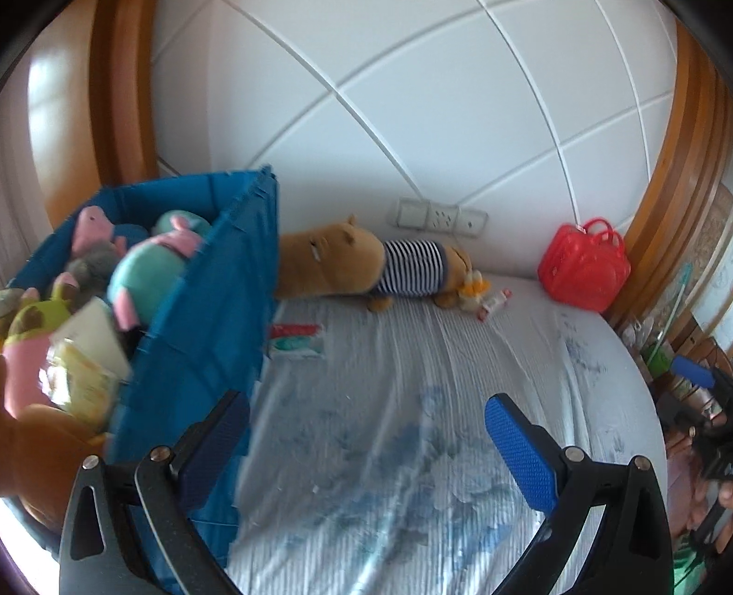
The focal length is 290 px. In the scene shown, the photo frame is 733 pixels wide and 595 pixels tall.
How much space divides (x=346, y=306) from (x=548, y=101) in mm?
759

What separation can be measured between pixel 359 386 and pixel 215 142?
64.8 centimetres

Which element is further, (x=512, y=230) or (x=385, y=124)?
(x=512, y=230)

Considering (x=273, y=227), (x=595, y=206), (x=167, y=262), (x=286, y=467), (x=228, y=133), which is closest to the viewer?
(x=167, y=262)

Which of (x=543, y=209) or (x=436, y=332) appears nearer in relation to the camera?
(x=436, y=332)

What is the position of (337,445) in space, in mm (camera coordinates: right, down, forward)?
(-47, 238, 413)

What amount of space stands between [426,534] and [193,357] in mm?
404

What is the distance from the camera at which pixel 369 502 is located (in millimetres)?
348

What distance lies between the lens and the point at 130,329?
0.666 feet

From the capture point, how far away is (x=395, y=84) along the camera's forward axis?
1.638 ft

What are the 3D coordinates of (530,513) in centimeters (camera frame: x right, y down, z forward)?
(29.2, 37.4, 32.9)

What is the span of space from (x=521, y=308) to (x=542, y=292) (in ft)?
0.522

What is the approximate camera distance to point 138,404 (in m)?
0.128

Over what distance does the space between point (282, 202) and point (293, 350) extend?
389 mm

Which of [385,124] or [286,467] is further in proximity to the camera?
[385,124]

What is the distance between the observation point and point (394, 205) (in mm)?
712

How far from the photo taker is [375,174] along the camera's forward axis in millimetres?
654

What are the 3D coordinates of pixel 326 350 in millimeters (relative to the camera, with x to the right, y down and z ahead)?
(-79, 105, 550)

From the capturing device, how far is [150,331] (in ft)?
0.542

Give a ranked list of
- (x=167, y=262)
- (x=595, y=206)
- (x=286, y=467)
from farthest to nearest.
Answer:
(x=595, y=206) → (x=286, y=467) → (x=167, y=262)

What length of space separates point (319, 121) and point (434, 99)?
0.266 metres

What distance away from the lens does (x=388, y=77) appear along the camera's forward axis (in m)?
0.488

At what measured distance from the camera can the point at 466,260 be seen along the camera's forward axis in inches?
26.27
